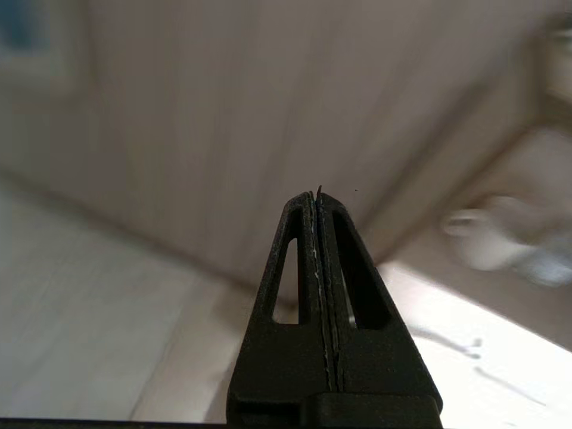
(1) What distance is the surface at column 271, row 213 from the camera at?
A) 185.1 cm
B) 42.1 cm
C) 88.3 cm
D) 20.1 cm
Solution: C
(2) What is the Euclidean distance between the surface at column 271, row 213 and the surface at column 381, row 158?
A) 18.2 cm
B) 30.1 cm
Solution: B
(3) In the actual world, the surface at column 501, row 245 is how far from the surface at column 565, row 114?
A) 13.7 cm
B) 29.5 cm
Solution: B
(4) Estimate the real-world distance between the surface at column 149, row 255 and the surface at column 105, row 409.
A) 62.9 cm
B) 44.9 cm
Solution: B
